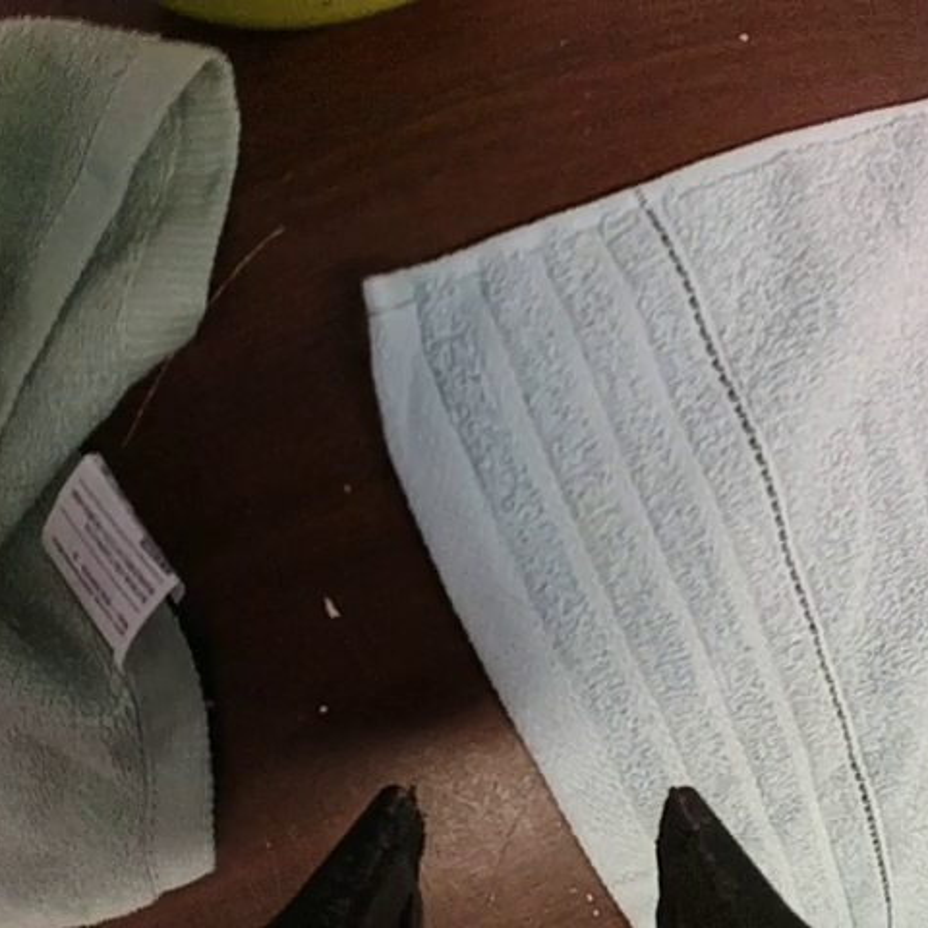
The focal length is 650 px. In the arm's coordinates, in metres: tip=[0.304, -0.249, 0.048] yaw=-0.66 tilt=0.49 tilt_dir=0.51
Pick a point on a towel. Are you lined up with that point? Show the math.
Towel: at (760, 434)
Going straight down, the gripper lands at: (500, 737)
Gap right in the picture ≈ 0.058 m
Gap up in the picture ≈ 0.065 m
Picture right, in the arm's axes = (cos(yaw), sin(yaw)) = (cos(-0.66), sin(-0.66)) = (0.790, -0.613)
Picture up, in the arm's axes = (-sin(yaw), cos(yaw)) = (0.613, 0.790)
Move = gap right × picture right + gap up × picture up = 0.058 × (0.790, -0.613) + 0.065 × (0.613, 0.790) = (0.086, 0.016) m
Target = tip + move = (0.304, -0.249) + (0.086, 0.016) = (0.390, -0.233) m
Length of the move = √(0.086² + 0.016²) = 0.087 m
Lined up (within 0.02 m)? 0.087 ≥ 0.02, so no
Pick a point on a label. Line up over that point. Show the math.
Label: at (95, 540)
Going straight down, the gripper lands at: (500, 737)
Gap right in the picture ≈ -0.076 m
Gap up in the picture ≈ 0.042 m
Picture right, in the arm's axes = (cos(yaw), sin(yaw)) = (cos(-0.66), sin(-0.66)) = (0.790, -0.613)
Picture up, in the arm's axes = (-sin(yaw), cos(yaw)) = (0.613, 0.790)
Move = gap right × picture right + gap up × picture up = -0.076 × (0.790, -0.613) + 0.042 × (0.613, 0.790) = (-0.034, 0.080) m
Target = tip + move = (0.304, -0.249) + (-0.034, 0.080) = (0.270, -0.169) m
Length of the move = √((-0.034)² + 0.080²) = 0.087 m
Lined up before the move (within 0.02 m)? 0.087 ≥ 0.02, so no
